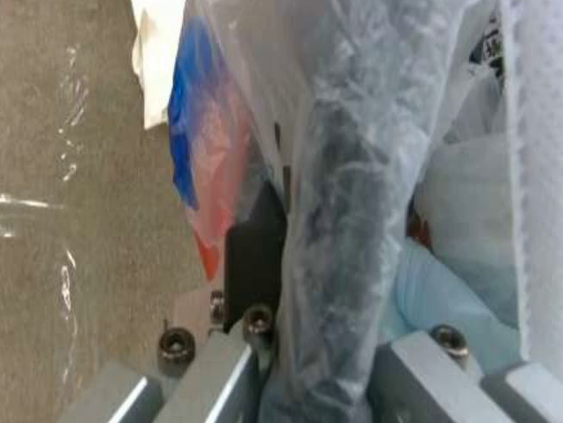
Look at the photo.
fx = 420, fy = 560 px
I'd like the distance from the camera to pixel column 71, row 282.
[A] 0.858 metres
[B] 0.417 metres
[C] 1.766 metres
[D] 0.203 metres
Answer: B
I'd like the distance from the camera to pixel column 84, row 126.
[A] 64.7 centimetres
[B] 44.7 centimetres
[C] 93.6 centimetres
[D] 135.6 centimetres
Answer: B
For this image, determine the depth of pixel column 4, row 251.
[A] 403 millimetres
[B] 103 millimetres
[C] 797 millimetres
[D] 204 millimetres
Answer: A
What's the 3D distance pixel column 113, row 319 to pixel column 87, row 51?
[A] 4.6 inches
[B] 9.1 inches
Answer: B
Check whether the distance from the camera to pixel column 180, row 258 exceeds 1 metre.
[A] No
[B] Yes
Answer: A
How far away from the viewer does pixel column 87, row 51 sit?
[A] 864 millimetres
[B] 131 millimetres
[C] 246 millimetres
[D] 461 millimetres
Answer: D
